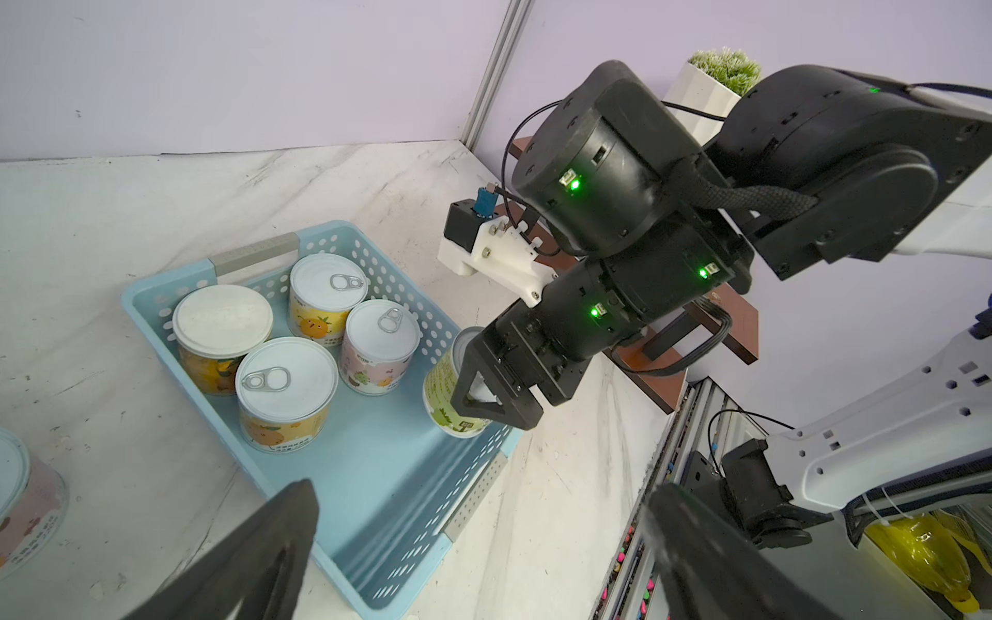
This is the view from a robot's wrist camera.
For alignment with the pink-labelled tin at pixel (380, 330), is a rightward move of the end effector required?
no
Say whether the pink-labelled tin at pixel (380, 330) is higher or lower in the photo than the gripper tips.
In the photo, the pink-labelled tin at pixel (380, 330) appears higher than the gripper tips.
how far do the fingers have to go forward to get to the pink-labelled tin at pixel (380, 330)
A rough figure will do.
10 inches ahead.
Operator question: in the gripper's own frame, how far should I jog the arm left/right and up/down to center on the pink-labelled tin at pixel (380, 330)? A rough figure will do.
It's 4 inches to the left and 4 inches down.
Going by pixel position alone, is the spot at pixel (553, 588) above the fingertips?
No.
